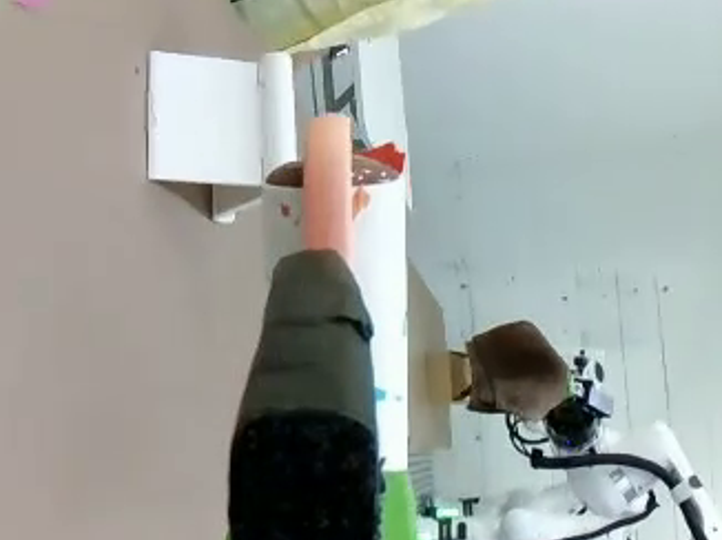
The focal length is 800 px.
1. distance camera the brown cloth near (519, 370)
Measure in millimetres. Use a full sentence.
The distance from the camera to the brown cloth near (519, 370) is 1032 millimetres.
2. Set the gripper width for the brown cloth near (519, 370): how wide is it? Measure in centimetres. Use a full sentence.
The width across the brown cloth near (519, 370) works out to 12.9 centimetres.
